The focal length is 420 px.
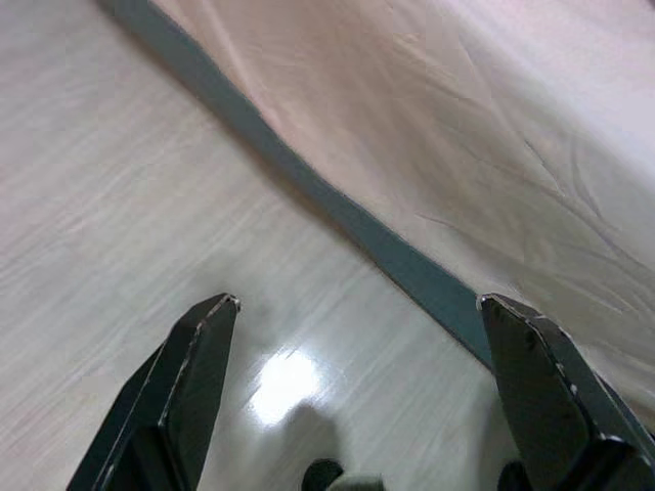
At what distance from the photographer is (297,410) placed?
57.6 cm

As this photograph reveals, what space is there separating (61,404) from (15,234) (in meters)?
0.248

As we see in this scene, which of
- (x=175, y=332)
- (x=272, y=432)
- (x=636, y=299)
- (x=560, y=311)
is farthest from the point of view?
(x=272, y=432)

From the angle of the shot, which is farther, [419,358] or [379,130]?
[419,358]

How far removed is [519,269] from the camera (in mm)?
390

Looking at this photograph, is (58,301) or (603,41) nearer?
(603,41)

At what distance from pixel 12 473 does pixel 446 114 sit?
627 mm

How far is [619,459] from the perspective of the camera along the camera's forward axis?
0.065 meters

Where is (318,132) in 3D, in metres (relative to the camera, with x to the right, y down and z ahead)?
(-0.014, -0.121, 0.446)

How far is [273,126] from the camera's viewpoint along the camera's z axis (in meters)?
0.500

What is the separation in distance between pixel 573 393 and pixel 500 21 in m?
0.270

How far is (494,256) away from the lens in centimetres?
40.0

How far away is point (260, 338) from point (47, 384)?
276 mm

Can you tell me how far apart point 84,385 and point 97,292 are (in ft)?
0.406

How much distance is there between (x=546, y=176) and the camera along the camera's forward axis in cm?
30.6

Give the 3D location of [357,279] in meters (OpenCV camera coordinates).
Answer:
(0.039, 0.054, 0.648)

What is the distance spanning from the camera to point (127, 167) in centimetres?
64.3

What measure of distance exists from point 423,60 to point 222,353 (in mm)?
290

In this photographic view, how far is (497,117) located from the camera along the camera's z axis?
0.992 feet

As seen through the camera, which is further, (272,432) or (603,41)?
(272,432)

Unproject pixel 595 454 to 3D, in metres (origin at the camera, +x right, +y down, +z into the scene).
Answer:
(0.042, 0.033, 0.066)

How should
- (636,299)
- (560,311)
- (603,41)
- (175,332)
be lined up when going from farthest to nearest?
(560,311), (636,299), (603,41), (175,332)

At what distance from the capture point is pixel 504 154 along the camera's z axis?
319 mm
